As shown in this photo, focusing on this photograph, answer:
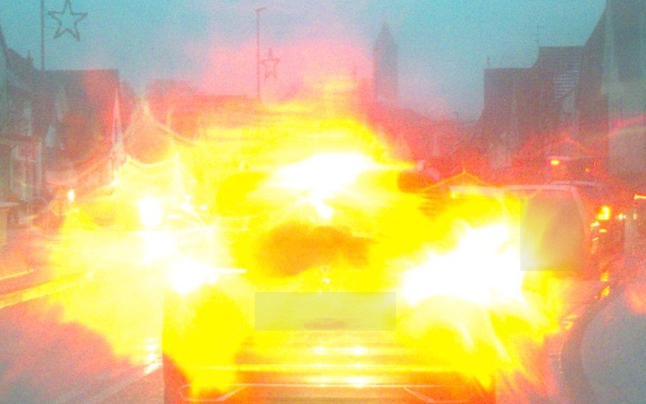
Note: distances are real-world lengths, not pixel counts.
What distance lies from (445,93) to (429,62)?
0.59ft

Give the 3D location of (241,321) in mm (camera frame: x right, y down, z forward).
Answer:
(-409, 599, 11303)

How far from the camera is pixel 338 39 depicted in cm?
1125

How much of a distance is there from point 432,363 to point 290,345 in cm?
72

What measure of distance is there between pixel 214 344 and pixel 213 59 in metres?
1.43

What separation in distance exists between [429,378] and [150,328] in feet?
4.68

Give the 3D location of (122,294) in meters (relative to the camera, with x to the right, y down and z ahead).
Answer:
(-1.01, 0.46, 11.31)

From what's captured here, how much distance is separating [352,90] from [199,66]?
0.78 m

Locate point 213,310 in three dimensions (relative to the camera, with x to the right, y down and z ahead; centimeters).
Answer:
(-55, 54, 1138)

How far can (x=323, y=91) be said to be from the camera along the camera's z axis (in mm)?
11378

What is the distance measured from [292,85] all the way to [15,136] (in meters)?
48.5

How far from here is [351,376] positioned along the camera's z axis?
11.2 metres

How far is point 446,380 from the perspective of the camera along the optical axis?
11.3 m

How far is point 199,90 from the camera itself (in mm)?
11376

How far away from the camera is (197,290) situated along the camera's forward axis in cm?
1149

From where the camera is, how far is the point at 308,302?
11390 millimetres

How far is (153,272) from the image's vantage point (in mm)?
11409

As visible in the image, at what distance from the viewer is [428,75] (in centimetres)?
1116
